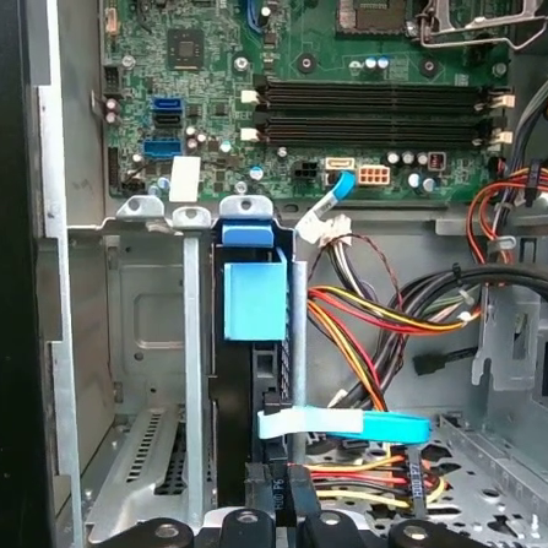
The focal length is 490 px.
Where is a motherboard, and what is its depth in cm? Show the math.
Position in the image: (289, 92)
Edges: (103, 102), (509, 102)
Size in pixels = 509 - 103 = 406 px
Actual size ≈ 23.5 cm
Depth = focal length · actual size / size in pixels = 490 · 23.5 / 406 = 28.4 cm
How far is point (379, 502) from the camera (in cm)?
23.3
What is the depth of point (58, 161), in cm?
14.5
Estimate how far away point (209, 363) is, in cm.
17.3
